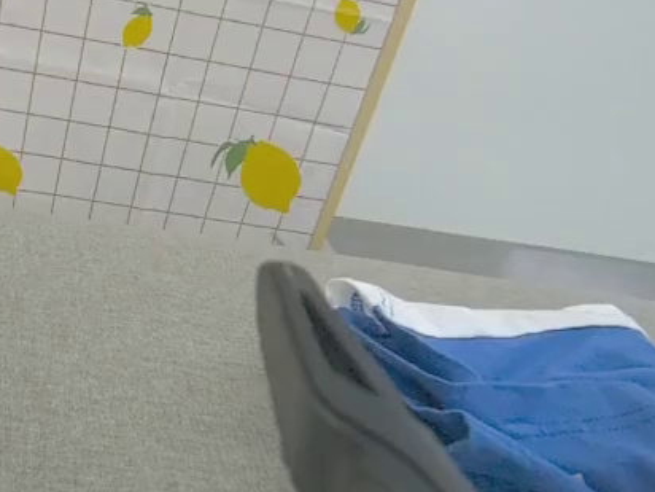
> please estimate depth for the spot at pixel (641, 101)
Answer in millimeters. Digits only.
1290
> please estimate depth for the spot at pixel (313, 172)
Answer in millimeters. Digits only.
1005
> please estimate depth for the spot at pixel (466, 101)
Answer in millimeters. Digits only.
1202
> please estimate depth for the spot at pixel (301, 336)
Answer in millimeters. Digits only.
97
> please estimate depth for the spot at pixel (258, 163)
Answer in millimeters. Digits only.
975
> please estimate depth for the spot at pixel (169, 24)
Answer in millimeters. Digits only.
854
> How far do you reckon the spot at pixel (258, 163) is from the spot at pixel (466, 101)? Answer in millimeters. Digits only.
367
